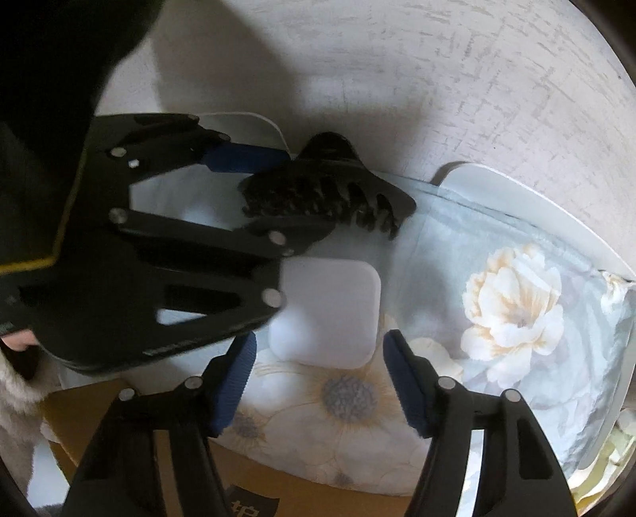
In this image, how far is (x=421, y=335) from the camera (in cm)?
13.6

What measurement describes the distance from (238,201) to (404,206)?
0.359 ft

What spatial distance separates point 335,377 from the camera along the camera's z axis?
137 millimetres

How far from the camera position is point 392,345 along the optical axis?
10.2 centimetres

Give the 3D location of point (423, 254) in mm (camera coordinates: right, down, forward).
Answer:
(64, -8, 142)

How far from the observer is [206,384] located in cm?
7.1

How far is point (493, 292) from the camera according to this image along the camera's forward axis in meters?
0.13

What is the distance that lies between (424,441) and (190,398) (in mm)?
149

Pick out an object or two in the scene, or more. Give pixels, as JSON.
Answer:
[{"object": "brown cardboard box", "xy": [301, 496]}, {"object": "white rounded square case", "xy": [329, 310]}, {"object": "clip", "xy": [338, 191]}]

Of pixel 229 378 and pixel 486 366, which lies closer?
pixel 229 378

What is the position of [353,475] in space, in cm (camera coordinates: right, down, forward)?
(2.4, 14.4, 12.3)

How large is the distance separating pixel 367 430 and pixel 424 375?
0.272 feet

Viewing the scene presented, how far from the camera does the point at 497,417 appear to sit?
0.06m

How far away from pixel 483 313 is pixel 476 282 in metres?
0.02

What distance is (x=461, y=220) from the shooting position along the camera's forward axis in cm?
14.0

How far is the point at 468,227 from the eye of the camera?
13.9 centimetres

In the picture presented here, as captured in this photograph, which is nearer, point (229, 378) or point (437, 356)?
point (229, 378)
